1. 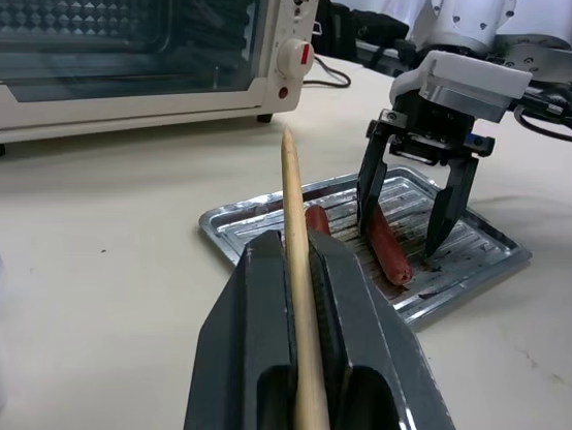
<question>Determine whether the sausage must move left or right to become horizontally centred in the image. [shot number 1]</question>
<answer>left</answer>
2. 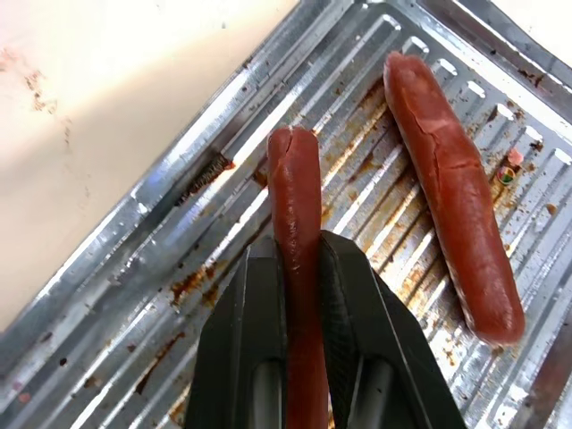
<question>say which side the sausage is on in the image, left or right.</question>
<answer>right</answer>
